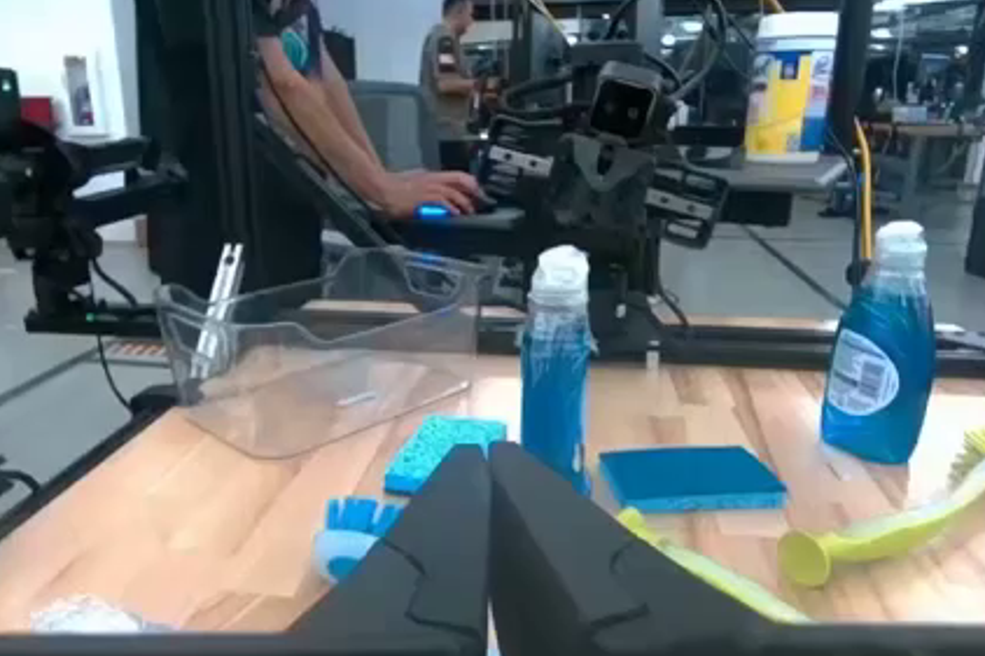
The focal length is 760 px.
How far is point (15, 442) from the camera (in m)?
2.497
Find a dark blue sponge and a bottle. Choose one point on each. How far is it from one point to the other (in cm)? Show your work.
Dark blue sponge: pixel (680, 479), depth ≈ 49.4 cm
Bottle: pixel (881, 372), depth ≈ 52.1 cm
Offset in the image plane ≈ 16.5 cm
Depth offset = 52.1 - 49.4 = 2.7 cm
Total distance = √(offset in the image plane² + depth offset²) = √(16.5² + 2.7²) = 16.7 cm
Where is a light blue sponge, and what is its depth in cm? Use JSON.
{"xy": [435, 430], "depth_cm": 56.5}
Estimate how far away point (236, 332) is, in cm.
51.5
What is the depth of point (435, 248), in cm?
125.4
